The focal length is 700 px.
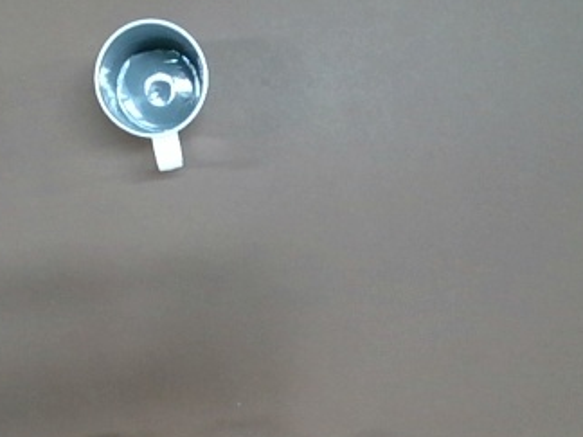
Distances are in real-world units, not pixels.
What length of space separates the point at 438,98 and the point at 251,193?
17.7 centimetres

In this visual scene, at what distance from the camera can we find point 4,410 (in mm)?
597

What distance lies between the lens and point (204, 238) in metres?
0.61

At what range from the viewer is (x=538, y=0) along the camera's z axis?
624 mm

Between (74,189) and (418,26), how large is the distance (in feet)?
1.05

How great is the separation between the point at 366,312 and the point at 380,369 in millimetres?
56

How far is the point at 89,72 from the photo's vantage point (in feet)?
1.92

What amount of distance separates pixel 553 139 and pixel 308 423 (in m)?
0.33

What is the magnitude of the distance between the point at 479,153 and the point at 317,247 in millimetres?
159

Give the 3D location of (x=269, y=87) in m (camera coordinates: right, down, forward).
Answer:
(-0.021, -0.109, 0.603)

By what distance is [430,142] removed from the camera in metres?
0.62

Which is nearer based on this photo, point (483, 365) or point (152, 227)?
point (152, 227)

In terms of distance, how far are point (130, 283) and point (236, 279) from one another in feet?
0.31

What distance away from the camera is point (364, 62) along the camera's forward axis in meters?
0.61

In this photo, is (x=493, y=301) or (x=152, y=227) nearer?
(x=152, y=227)

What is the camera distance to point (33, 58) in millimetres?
577

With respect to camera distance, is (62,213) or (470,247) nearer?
(62,213)

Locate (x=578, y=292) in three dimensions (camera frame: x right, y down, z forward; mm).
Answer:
(254, 68, 651)

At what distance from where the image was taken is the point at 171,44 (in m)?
0.54

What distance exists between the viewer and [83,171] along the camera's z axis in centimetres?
59.0

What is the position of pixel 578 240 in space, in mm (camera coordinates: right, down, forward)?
(250, 21, 646)
